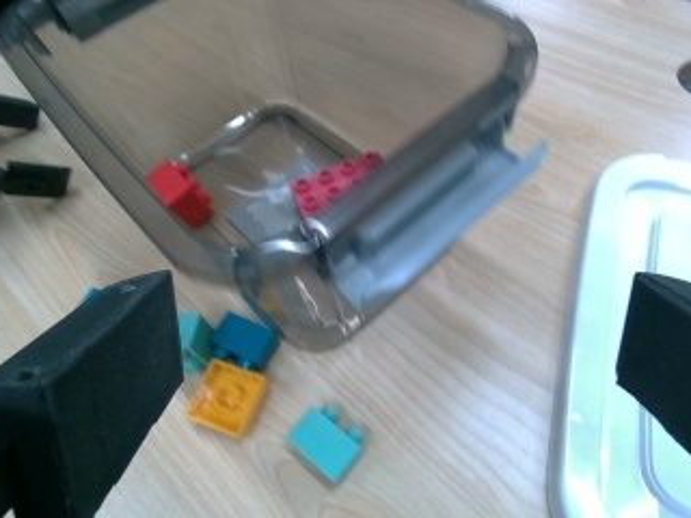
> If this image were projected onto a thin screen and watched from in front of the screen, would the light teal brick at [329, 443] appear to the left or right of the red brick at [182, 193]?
right
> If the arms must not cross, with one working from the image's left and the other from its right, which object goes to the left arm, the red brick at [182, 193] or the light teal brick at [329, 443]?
the red brick
